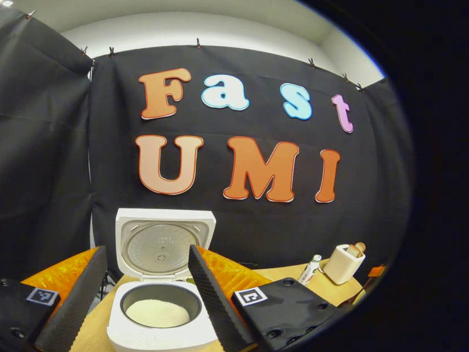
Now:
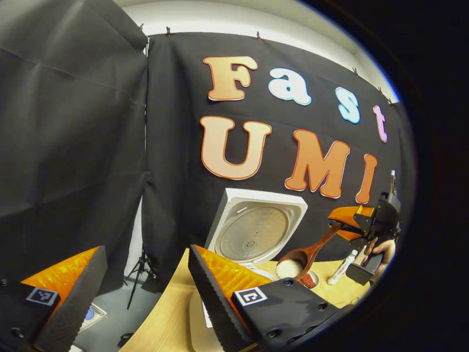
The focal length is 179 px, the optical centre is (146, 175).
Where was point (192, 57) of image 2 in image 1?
[130, 76]
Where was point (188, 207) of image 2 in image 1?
hidden
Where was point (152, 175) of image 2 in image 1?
[99, 196]
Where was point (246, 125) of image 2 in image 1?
[177, 140]
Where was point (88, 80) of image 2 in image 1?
[22, 117]
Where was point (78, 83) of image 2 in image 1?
[12, 122]
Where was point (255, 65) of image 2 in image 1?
[188, 77]
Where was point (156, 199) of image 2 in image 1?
[105, 217]
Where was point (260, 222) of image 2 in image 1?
[162, 238]
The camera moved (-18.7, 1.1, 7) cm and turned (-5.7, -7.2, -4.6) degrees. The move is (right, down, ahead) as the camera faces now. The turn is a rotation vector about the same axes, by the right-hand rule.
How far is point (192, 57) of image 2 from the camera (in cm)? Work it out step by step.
In image 1: (130, 76)
Lens distortion: too large to triangulate
Estimated depth ≈ 76.7 cm
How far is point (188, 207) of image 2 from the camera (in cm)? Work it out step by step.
In image 1: hidden, so can't triangulate
Estimated depth ≈ 93.7 cm
